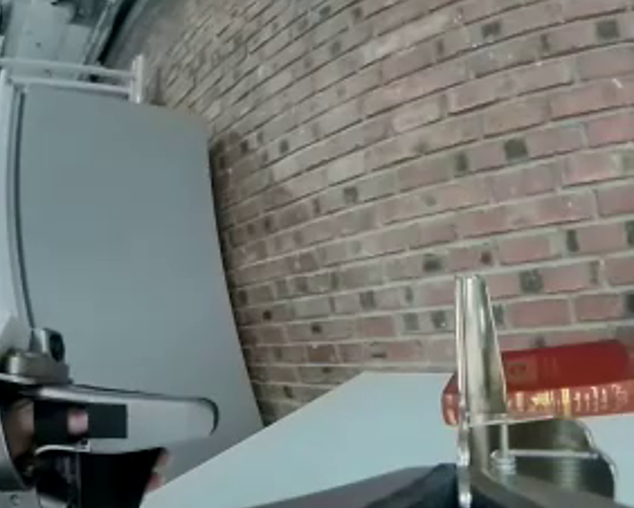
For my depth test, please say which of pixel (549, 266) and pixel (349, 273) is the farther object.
pixel (349, 273)

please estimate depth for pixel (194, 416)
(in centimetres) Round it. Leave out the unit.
20

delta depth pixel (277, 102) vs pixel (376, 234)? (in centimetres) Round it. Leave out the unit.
20

